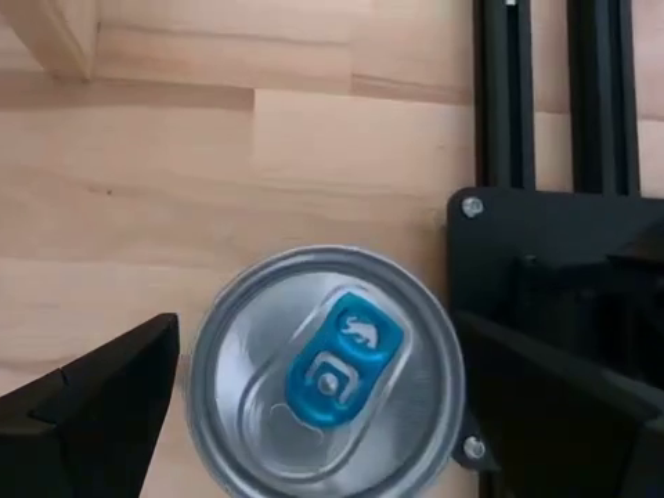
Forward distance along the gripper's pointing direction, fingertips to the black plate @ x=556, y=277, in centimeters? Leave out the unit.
6
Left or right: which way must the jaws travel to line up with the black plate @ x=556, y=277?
right
